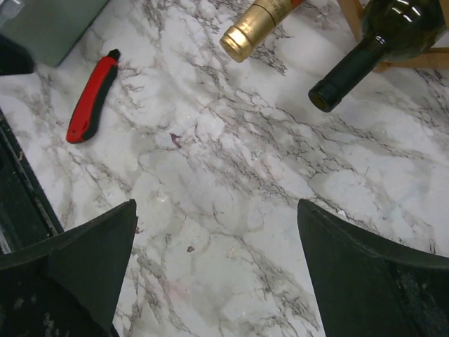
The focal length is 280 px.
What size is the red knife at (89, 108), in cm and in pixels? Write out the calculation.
Actual size ~ 15.5 cm
Edge pixels: (77, 143), (110, 51)
Size in pixels = sqrt((110 - 77)**2 + (143 - 51)**2) = 98 px
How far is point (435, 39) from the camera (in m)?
0.250
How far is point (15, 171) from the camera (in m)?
0.435
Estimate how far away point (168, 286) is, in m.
0.344
